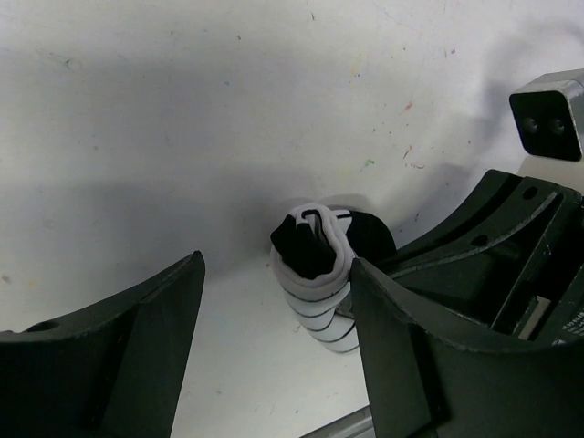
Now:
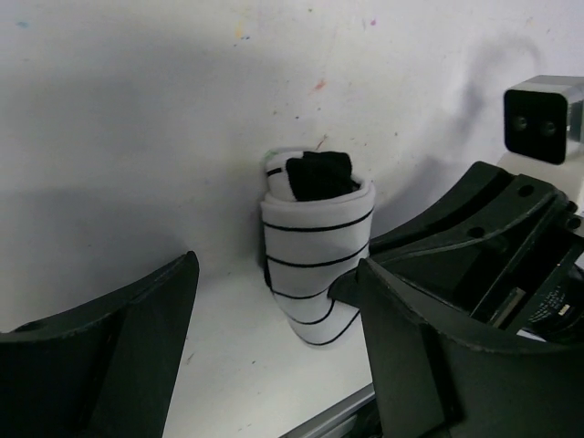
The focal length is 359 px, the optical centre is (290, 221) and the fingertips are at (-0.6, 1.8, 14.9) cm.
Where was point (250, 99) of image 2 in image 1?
[357, 120]
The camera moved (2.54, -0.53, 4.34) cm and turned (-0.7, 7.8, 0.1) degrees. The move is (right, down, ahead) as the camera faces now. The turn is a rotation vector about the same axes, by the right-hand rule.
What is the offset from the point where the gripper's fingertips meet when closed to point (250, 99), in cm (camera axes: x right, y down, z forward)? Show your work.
Match in image 1: (357, 120)
Lens distortion: small
Without the rotation = (357, 120) rotated by (0.7, -7.8, -0.1) degrees = (307, 117)
Parallax in x = 307 - 250 = 57 px
Pixels from centre = 307 - 290 = 17 px
Depth = (focal length * move right - pixels from centre * move ahead) / parallax = (359 * 2.54 - 17 * 4.34) / 57 = (911.86 - 73.78) / 57 = 838.08 / 57 = 14.7 cm
Right of the camera = (x - centre x) * depth / focal length = (250 - 290) * 14.7 / 359 = -1.6 cm
Down from the camera = (y - centre y) * depth / focal length = (99 - 221) * 14.7 / 359 = -5.0 cm
Offset = (right, down, depth) - fingertips = (-1.6, -5.0, 14.7) - (-0.6, 1.8, 14.9) = (-1.0, -6.8, -0.2) cm
Would closing now pinch that exact spot? no
